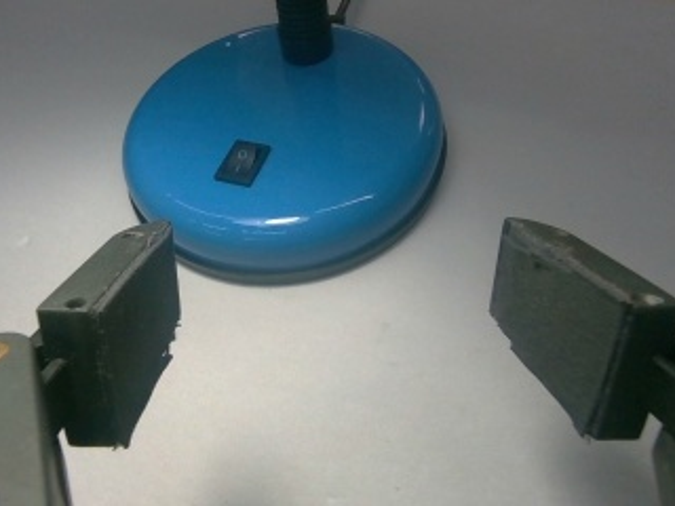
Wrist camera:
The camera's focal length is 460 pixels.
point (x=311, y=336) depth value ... 16.1 centimetres
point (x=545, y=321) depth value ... 8.9 centimetres
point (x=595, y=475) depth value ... 13.6 centimetres
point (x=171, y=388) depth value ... 15.1 centimetres
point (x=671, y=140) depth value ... 20.6 centimetres
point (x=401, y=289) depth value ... 17.0 centimetres
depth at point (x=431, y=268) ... 17.4 centimetres
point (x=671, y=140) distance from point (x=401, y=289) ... 13.9 centimetres
